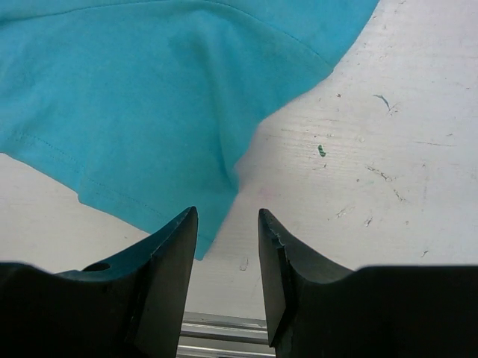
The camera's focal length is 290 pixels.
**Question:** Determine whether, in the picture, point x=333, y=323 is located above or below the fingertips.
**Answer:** Point x=333, y=323 appears below the fingertips in the picture.

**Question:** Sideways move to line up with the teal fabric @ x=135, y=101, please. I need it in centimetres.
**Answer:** Probably 5.7 centimetres left.

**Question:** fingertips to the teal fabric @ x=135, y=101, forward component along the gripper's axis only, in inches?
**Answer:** I'd say 2.6 inches.

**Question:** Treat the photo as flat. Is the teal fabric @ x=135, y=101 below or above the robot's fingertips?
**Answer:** In the photo, the teal fabric @ x=135, y=101 is above the robot's fingertips.

